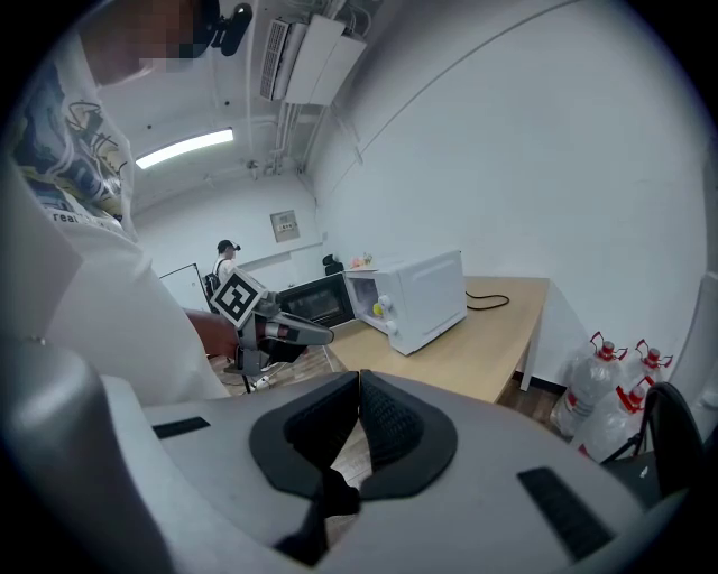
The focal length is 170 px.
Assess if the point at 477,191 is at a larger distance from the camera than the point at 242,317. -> yes
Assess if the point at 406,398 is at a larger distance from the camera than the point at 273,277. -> no
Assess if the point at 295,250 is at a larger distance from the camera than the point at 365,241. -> yes
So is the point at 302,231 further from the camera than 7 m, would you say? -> no
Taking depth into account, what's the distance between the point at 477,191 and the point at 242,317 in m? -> 1.18 m
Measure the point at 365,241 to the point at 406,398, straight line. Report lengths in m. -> 2.09 m
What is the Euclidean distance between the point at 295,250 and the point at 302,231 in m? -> 0.42 m
